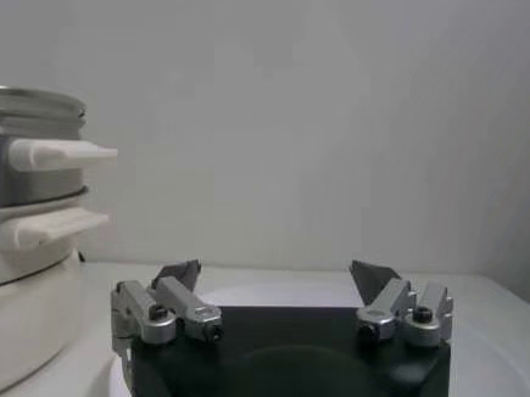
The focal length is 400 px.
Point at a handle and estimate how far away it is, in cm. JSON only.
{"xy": [32, 230], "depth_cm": 28.9}
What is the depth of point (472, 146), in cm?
59.7
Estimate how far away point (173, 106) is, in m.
0.632
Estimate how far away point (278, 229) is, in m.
0.634
